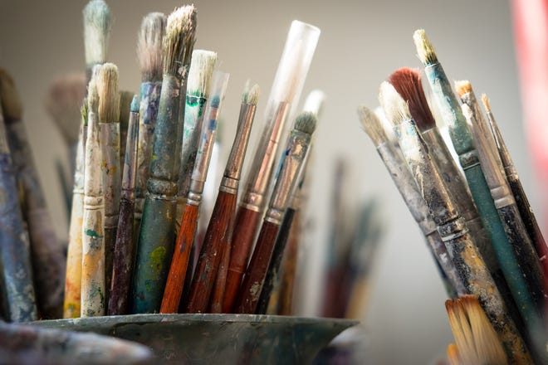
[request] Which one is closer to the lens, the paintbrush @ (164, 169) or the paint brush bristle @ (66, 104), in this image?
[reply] paintbrush
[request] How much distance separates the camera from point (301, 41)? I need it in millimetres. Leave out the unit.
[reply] 468
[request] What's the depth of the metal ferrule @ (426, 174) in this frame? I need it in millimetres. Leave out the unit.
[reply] 414
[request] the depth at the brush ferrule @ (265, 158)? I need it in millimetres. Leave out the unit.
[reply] 455
